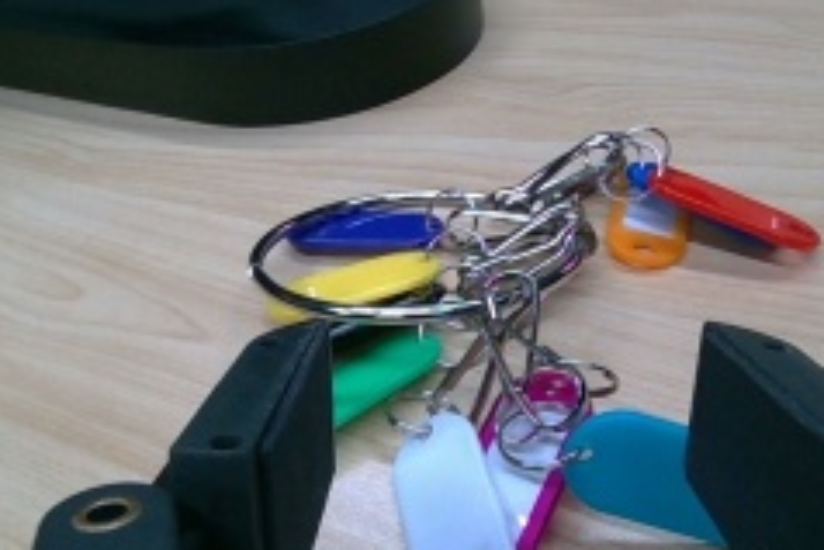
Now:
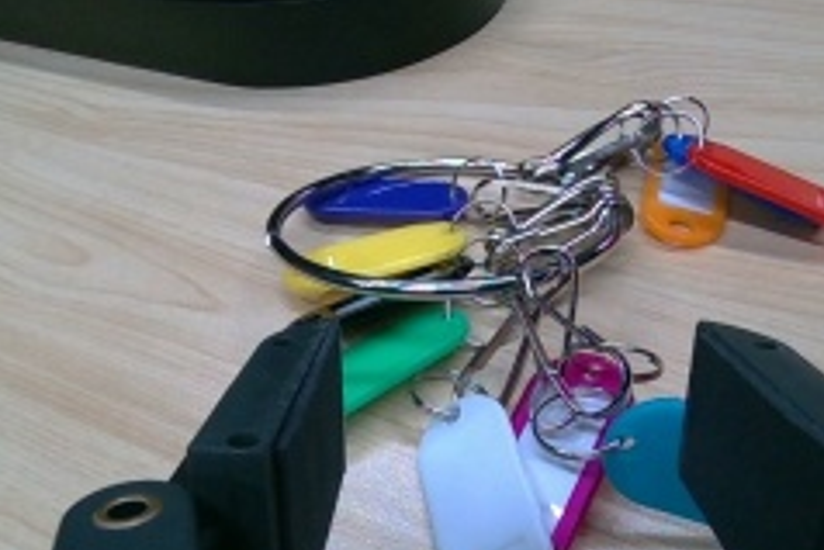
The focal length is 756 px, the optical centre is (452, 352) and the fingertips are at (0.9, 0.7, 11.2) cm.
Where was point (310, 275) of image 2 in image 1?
[289, 304]
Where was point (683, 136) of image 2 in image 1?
[645, 164]
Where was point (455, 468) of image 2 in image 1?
[427, 482]
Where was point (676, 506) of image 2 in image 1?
[638, 513]
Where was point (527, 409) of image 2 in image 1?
[493, 425]
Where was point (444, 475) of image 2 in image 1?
[418, 488]
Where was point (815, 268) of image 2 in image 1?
[771, 286]
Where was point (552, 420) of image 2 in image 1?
[516, 434]
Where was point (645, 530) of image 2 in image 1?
[607, 537]
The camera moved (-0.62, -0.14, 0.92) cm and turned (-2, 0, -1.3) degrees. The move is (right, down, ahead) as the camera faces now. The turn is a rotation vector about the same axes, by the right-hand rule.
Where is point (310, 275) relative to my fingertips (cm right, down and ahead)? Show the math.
In image 1: (289, 304)
Lens distortion: small
Without the rotation = (289, 304) rotated by (2, 0, 1.3) degrees = (290, 274)
Disparity in x = 290 - 310 = -20 px
Pixels from centre = 290 - 452 = -162 px
Depth = (focal length × move right - pixels from centre × move ahead) / disparity = (756 × (-0.62) - (-162) × 0.92) / (-20) = (-468.72 - (-149.04)) / (-20) = -319.68 / (-20) = 16.0 cm
Right of the camera = (x - centre x) × depth / focal length = (310 - 452) × 16.0 / 756 = -3.0 cm
Down from the camera = (y - centre y) × depth / focal length = (275 - 352) × 16.0 / 756 = -1.6 cm
From the fingertips = (right, down, depth) - fingertips = (-3.0, -1.6, 16.0) - (0.9, 0.7, 11.2) = (-3.9, -2.3, 4.8) cm
Between the fingers? no
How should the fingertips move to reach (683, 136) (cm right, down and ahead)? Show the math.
In image 1: (645, 164)
Lens distortion: small
Without the rotation = (645, 164) rotated by (2, 0, 1.3) degrees = (651, 140)
Disparity in x = 651 - 683 = -32 px
Pixels from centre = 651 - 452 = 199 px
Depth = (focal length × move right - pixels from centre × move ahead) / disparity = (756 × (-0.62) - 199 × 0.92) / (-32) = (-468.72 - 183.08) / (-32) = -651.8 / (-32) = 20.4 cm
Right of the camera = (x - centre x) × depth / focal length = (683 - 452) × 20.4 / 756 = 6.2 cm
Down from the camera = (y - centre y) × depth / focal length = (136 - 352) × 20.4 / 756 = -5.8 cm
From the fingertips = (right, down, depth) - fingertips = (6.2, -5.8, 20.4) - (0.9, 0.7, 11.2) = (5.3, -6.5, 9.2) cm
Between the fingers? no
